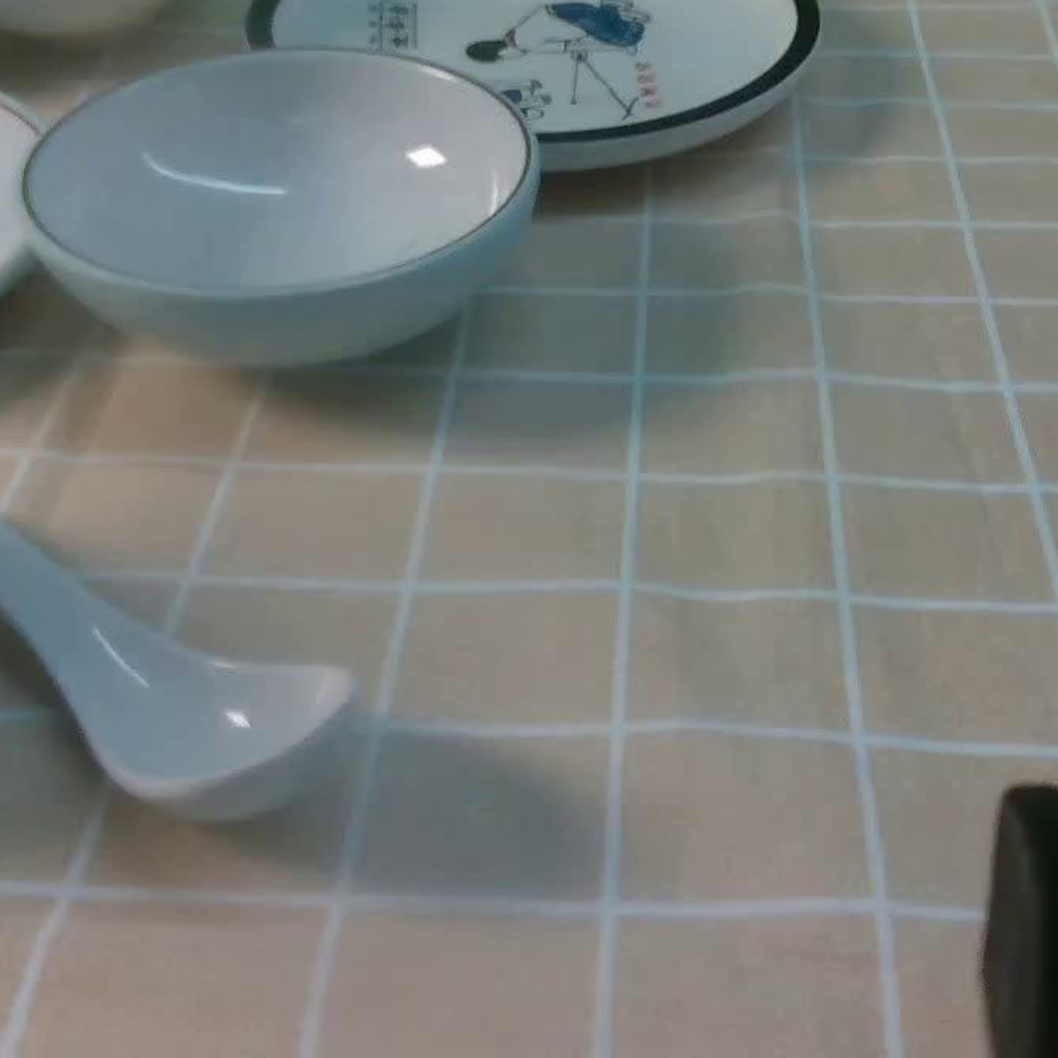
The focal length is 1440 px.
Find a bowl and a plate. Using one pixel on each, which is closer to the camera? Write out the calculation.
Bowl: pixel (275, 197), depth ≈ 40.7 cm
Plate: pixel (636, 27), depth ≈ 52.1 cm
Compare the depths: 40.7 < 52.1
Answer: bowl
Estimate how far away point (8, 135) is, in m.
0.428
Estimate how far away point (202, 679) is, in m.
0.298
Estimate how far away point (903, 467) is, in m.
0.354
